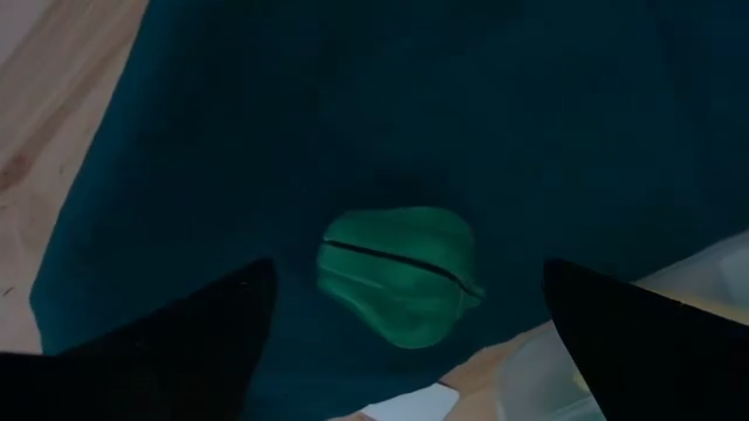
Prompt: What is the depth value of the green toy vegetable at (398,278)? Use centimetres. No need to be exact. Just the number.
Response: 12

